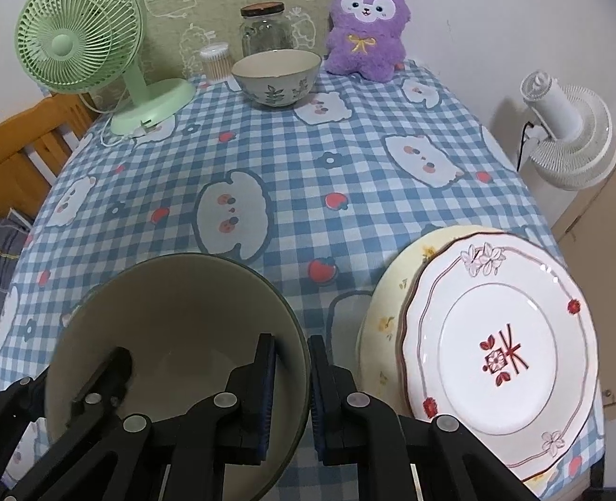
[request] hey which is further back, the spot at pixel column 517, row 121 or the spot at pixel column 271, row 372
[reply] the spot at pixel column 517, row 121
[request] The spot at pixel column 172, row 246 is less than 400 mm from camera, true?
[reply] yes
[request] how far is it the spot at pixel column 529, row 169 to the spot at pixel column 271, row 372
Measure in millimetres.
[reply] 982 mm
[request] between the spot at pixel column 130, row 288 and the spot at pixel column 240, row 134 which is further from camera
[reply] the spot at pixel column 240, row 134
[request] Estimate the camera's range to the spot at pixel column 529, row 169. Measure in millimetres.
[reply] 694 mm
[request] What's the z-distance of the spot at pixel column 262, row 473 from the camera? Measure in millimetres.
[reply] 78 mm
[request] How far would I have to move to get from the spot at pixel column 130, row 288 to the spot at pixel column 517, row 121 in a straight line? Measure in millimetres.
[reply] 942 mm
